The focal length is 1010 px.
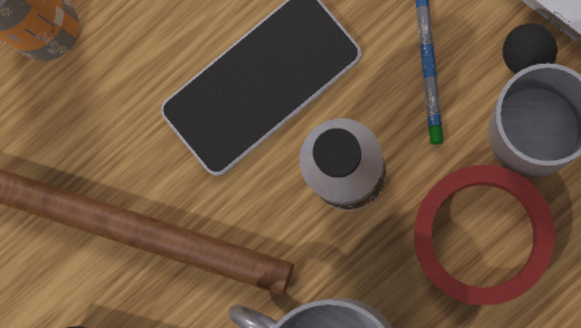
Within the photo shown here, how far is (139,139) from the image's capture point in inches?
30.81

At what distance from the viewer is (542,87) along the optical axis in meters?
0.741

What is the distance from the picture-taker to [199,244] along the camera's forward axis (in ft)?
2.437

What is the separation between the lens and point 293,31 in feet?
2.525

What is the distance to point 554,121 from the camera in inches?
29.22

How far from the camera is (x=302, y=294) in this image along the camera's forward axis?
754 millimetres

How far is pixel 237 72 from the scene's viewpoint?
77.1cm

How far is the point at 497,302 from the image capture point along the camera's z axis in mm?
712

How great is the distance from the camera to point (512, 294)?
712 millimetres
